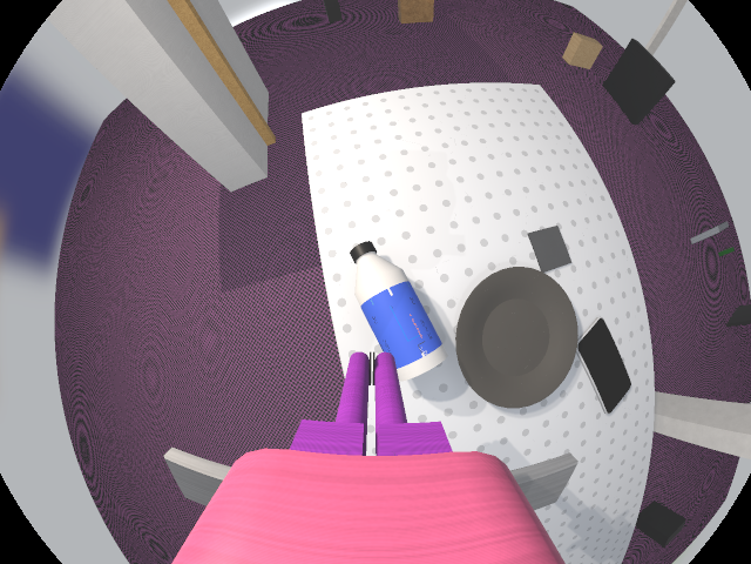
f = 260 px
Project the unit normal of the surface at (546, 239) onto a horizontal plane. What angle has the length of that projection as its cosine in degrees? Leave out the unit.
90

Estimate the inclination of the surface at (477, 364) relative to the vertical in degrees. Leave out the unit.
63

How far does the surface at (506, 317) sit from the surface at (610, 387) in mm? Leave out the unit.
227

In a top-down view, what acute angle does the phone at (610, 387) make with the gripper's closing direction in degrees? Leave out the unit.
55

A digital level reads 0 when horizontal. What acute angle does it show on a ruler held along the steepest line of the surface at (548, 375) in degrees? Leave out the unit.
27

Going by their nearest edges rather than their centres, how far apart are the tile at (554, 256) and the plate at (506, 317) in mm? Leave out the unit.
21

